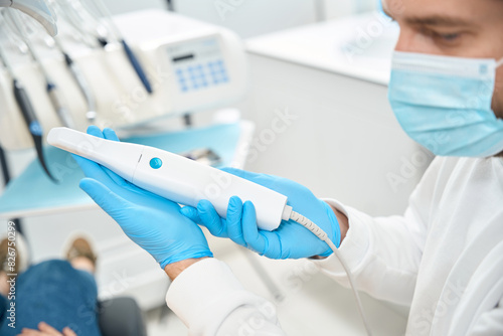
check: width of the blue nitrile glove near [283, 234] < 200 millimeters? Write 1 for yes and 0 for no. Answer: 1
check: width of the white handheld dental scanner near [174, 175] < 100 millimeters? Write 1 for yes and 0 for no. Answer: 1
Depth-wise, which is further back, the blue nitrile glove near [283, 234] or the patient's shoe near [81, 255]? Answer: The patient's shoe
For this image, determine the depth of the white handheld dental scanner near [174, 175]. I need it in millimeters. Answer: 840 millimeters
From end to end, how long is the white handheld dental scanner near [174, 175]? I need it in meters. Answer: 0.272 meters
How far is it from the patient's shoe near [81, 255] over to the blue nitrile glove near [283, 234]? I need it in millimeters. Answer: 778 millimeters
